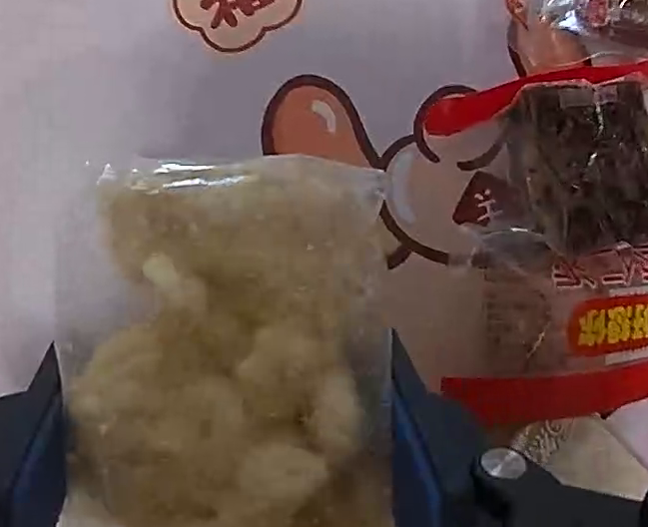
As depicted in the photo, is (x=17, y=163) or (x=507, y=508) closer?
(x=507, y=508)

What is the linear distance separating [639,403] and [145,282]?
129 millimetres

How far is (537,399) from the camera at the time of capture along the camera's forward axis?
0.130 meters

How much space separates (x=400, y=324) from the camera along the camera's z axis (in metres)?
0.142

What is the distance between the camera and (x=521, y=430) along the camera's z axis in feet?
0.428

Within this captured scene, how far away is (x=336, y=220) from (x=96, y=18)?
0.317 feet

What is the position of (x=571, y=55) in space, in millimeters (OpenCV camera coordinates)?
(70, -54, 152)

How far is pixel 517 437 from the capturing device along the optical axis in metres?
0.130

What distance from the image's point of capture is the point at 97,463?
8.5 cm

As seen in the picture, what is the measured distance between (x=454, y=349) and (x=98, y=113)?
4.14 inches

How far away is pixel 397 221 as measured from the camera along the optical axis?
147mm

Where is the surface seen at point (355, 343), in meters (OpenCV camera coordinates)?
(0.005, 0.013, 0.101)

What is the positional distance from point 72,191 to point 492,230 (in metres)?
0.104

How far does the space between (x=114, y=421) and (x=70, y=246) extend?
2.8 centimetres

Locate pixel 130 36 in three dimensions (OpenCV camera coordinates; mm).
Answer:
(-50, -60, 149)

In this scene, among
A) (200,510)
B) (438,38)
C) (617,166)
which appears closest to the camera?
(200,510)

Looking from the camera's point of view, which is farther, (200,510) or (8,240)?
(8,240)

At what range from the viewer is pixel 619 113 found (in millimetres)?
134

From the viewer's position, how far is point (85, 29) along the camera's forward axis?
148 mm

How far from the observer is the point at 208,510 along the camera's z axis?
87 millimetres

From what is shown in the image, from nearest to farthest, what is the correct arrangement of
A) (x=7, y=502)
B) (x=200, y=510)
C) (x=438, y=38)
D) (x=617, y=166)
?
(x=7, y=502) < (x=200, y=510) < (x=617, y=166) < (x=438, y=38)

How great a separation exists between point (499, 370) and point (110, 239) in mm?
87

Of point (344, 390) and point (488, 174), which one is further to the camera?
point (488, 174)
